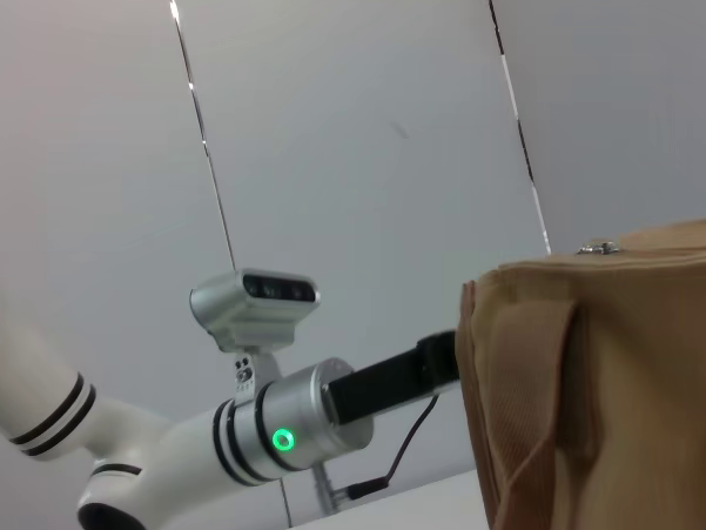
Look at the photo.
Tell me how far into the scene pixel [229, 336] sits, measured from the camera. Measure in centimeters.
The camera is 47.0 centimeters from pixel [229, 336].
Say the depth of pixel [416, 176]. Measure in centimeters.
Around 86.9 centimeters.
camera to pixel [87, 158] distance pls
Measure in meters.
Depth: 0.786 meters.
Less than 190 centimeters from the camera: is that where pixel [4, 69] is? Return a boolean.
true
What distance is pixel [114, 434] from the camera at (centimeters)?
It's 48.5 centimeters away.
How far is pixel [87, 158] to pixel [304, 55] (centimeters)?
roughly 27.5 centimeters
